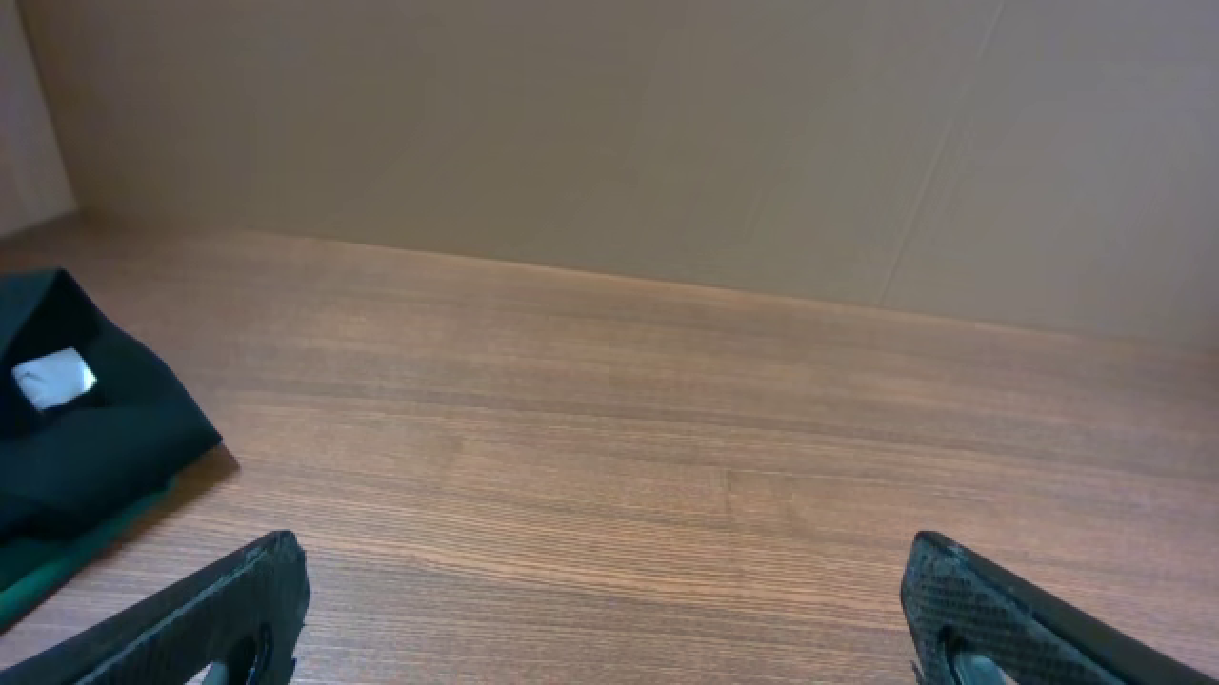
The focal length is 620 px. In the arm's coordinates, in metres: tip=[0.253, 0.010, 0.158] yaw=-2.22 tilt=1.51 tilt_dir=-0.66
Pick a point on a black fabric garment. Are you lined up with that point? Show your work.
Black fabric garment: pixel (86, 429)
Spot straight below the gripper: below the image
Offset right in the image ≈ -0.238 m
Offset up in the image ≈ 0.173 m
Image right, in the arm's axes = (cos(yaw), sin(yaw)) = (cos(-2.22), sin(-2.22)) = (-0.605, -0.797)
Image up, in the arm's axes = (-sin(yaw), cos(yaw)) = (0.797, -0.605)
Move = offset right * image right + offset up * image up = -0.238 * (-0.605, -0.797) + 0.173 * (0.797, -0.605) = (0.282, 0.085) m
New position = tip + move = (0.253, 0.010) + (0.282, 0.085) = (0.535, 0.095) m
Length of the move = sqrt(0.282^2 + 0.085^2) = 0.295 m
Lined up (within 0.02 m)? 0.295 >= 0.02, so no
